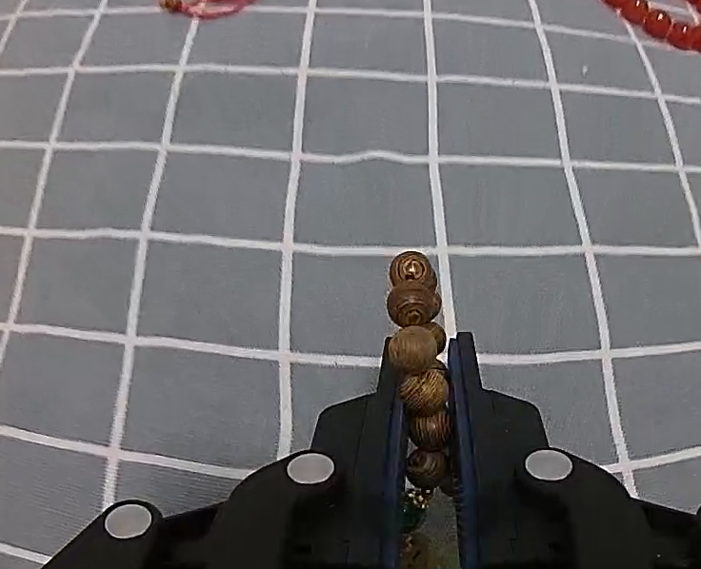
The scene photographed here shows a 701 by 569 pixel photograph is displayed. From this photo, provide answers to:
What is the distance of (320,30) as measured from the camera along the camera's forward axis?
225mm

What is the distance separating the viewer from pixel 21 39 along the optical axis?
0.226m

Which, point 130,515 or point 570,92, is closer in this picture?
point 130,515

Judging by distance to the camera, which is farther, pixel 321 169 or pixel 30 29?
pixel 30 29

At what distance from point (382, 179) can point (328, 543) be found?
0.483ft

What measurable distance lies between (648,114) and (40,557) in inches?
10.77

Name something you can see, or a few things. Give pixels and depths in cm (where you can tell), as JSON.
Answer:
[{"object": "brown wooden bead bracelet", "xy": [416, 304]}, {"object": "grey grid sheet", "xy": [430, 127], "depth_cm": 20.7}, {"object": "red bead bracelet", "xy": [664, 1]}]

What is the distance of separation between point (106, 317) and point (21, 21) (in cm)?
16.6

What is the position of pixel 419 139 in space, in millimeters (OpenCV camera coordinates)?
(25, -52, 205)

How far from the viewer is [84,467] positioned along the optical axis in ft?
0.508

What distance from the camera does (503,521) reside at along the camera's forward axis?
70mm

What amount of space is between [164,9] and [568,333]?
0.699ft

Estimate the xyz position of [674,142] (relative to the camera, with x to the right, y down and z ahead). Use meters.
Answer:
(0.132, -0.056, 0.207)

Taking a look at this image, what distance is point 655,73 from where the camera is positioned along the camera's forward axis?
223 millimetres

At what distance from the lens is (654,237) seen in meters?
0.189

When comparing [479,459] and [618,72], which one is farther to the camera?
[618,72]

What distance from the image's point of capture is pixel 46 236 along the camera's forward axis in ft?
0.629

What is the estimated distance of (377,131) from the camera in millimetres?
207
